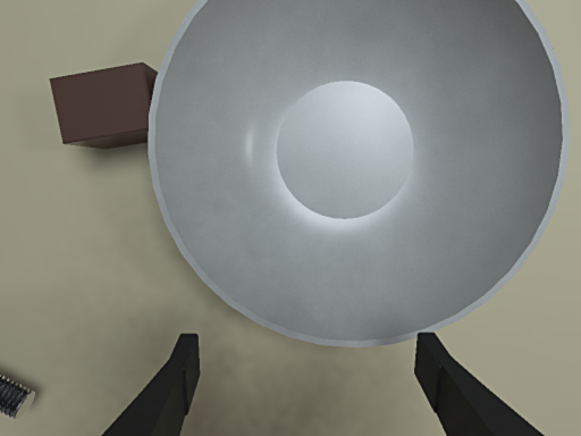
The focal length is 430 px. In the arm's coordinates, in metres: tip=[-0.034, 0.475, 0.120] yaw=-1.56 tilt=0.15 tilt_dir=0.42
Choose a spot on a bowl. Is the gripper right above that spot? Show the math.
Bowl: pixel (358, 158)
Where the gripper would land: (307, 309)
Offset right in the image ≈ 0.026 m
Offset up in the image ≈ 0.073 m
Image right, in the arm's axes = (cos(yaw), sin(yaw)) = (cos(-1.56), sin(-1.56)) = (0.011, -1.000)
Image up, in the arm's axes = (-sin(yaw), cos(yaw)) = (1.000, 0.011)
Move = offset right × image right + offset up × image up = 0.026 × (0.011, -1.000) + 0.073 × (1.000, 0.011) = (0.073, -0.025) m
Target = tip + move = (-0.034, 0.475) + (0.073, -0.025) = (0.039, 0.450) m
Distance to move = √(0.073² + (-0.025)²) = 0.077 m
Lined up (within 0.02 m)? 0.077 ≥ 0.02, so no
